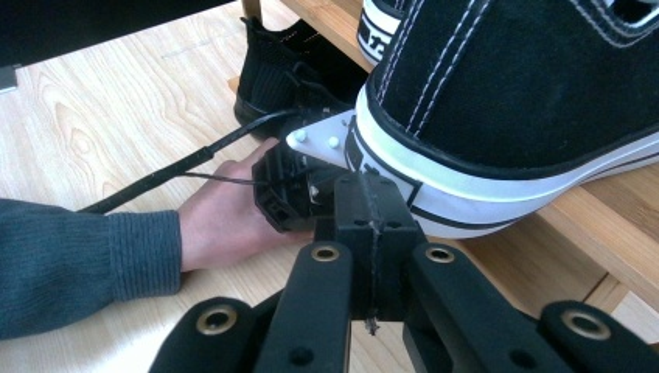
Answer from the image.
Checking the spot at (352, 25) against the spot at (176, 305), the farther from the camera turns out to be the spot at (176, 305).
Looking through the camera, the spot at (185, 232) is about 10 inches away.
The spot at (92, 154) sits 15 inches from the camera.
distance from the spot at (185, 232) to the spot at (92, 154) is roughly 8 inches
From the camera's viewpoint, the farther of the spot at (260, 24) and the spot at (201, 229) is the spot at (260, 24).
Looking through the camera, the spot at (578, 266) is about 13 inches away.
Measured point to point, the spot at (201, 229) and the spot at (578, 266) are 14 inches apart.
